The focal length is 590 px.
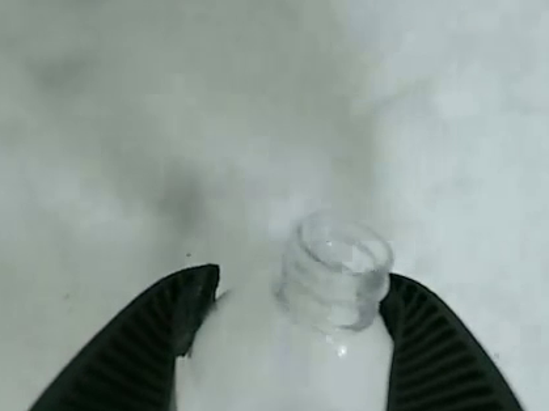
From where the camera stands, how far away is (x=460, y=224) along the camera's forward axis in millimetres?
138

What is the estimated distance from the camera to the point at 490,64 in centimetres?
12.8

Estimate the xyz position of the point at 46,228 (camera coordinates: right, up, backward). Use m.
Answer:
(-0.052, -0.005, -0.138)

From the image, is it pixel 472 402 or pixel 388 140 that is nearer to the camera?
pixel 472 402

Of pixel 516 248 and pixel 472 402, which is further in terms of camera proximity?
pixel 516 248

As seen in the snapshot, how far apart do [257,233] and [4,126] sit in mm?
59

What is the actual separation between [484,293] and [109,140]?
0.10 m

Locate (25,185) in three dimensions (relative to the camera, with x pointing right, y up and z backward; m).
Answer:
(-0.055, 0.004, -0.134)

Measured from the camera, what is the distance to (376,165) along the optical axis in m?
0.14

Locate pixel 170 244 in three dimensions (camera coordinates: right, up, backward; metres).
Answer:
(-0.024, -0.009, -0.141)

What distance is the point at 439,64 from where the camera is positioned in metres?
0.13

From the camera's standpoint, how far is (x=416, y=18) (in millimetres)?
124

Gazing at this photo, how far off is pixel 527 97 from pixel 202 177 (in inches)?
2.96

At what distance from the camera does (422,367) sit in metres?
0.10

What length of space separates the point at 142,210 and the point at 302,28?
0.05 meters

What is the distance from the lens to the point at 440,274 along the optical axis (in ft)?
0.47

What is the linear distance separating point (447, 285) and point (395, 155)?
0.04 m

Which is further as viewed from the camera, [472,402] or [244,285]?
[244,285]

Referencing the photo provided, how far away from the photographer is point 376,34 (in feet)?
0.41

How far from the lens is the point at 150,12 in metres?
0.12
